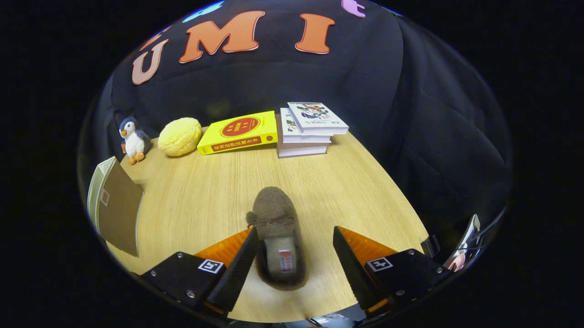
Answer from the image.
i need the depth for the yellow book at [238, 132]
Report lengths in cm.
approx. 43.1 cm
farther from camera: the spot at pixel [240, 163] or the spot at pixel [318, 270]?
the spot at pixel [240, 163]
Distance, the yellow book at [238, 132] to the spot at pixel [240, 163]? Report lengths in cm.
approx. 11.6 cm
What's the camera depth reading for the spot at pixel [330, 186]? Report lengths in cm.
approx. 36.7 cm
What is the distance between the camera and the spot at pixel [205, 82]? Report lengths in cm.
approx. 45.4 cm
